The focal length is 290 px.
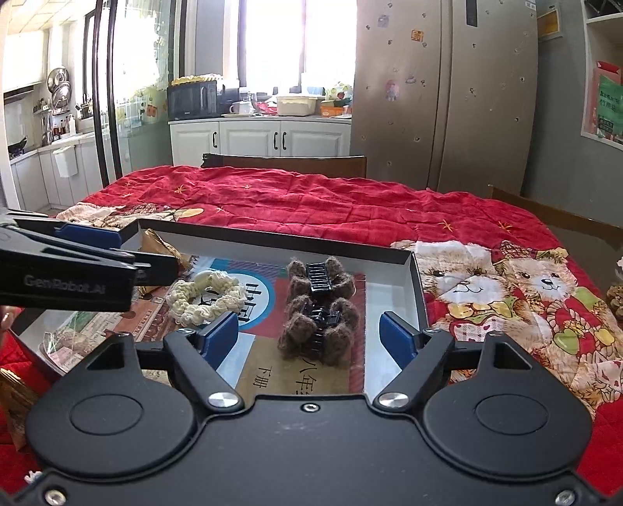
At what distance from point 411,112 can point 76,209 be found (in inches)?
51.21

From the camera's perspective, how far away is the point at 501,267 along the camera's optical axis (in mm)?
306

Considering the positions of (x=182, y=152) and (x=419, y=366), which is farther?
(x=182, y=152)

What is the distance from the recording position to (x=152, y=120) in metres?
1.869

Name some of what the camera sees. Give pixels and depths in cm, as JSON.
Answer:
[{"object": "shallow dark-rimmed box", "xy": [273, 238], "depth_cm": 29.0}, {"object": "gold wrapper", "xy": [156, 241], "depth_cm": 25.7}, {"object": "cream braided scrunchie", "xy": [195, 308], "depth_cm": 21.4}]

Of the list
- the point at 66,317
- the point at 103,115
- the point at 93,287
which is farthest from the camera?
the point at 103,115

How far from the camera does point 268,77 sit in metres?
2.014

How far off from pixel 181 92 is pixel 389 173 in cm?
159.8

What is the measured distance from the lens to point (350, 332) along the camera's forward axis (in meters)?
0.186

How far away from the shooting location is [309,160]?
762mm

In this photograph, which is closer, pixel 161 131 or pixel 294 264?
pixel 294 264

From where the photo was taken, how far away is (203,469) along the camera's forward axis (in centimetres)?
3.5

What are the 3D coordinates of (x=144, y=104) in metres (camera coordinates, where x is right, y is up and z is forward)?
(-1.246, 1.057, 1.740)

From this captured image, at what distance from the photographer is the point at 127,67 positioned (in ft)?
4.709

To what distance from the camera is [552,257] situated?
31.9 cm

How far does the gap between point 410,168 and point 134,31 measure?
2.094 m

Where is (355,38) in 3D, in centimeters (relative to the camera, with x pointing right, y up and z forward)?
(20.8, 94.1, 107.0)

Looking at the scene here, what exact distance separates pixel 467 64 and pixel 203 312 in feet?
4.649
